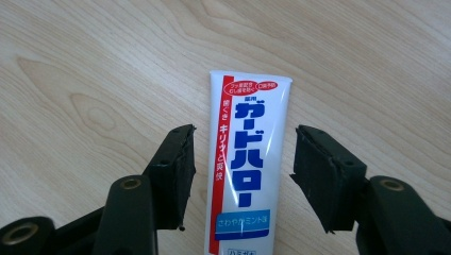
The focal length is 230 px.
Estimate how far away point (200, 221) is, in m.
0.162
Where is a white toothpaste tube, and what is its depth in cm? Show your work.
Location: (249, 96)
Endpoints: (209, 162), (280, 165)
Apparent size = sqrt((280 - 209)**2 + (165 - 162)**2) = 71 px
Physical size ~ 4.7 cm
Depth = focal length * physical size / apparent size = 230 * 4.7 / 71 = 15.2 cm
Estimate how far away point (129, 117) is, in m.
0.176
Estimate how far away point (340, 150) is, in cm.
8.0
